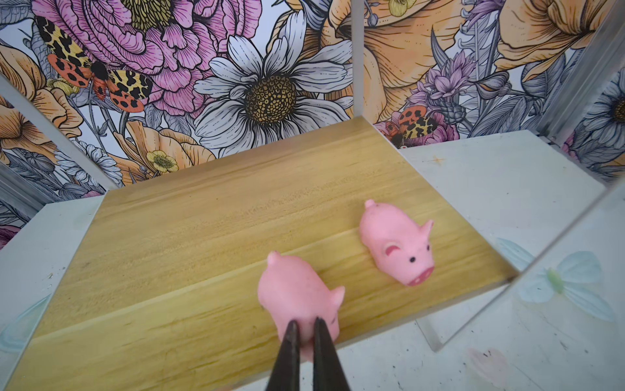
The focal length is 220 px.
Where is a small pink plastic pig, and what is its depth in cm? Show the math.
Location: (394, 237)
Edges: (385, 272), (407, 215)
Size in the image = sqrt((407 - 385)^2 + (272 - 215)^2) = 61 px
Real size ≈ 3.2 cm
Depth = focal length * real size / size in the image = 220 * 3.2 / 61 = 11.5 cm
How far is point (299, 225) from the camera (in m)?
0.165
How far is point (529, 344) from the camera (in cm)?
23.0
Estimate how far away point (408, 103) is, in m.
0.431
